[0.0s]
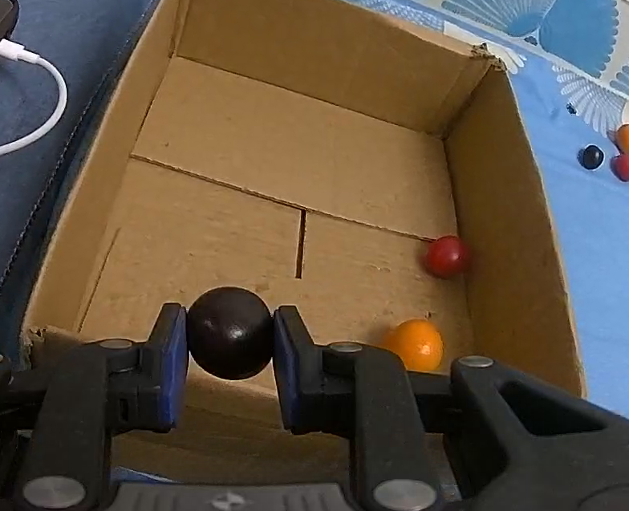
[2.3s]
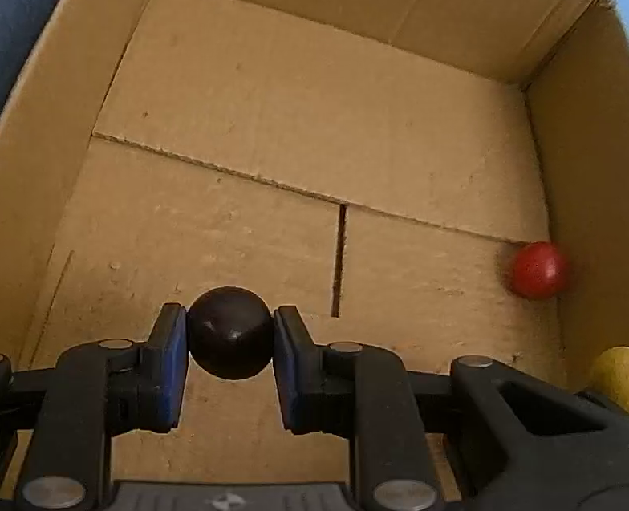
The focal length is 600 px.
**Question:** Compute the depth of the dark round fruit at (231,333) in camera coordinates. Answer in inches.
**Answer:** 5.4 in.

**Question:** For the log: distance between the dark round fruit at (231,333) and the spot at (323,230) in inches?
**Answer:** 6.6 in.

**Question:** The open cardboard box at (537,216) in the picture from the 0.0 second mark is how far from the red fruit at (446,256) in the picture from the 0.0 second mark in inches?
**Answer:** 3.2 in.

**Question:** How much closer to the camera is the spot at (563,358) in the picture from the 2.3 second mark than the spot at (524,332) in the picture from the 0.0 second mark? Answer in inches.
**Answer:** 2.3 in.

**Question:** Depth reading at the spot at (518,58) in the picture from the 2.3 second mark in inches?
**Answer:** 14.5 in.

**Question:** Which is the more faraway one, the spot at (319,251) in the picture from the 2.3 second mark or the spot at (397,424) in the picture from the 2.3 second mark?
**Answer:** The spot at (319,251) in the picture from the 2.3 second mark.

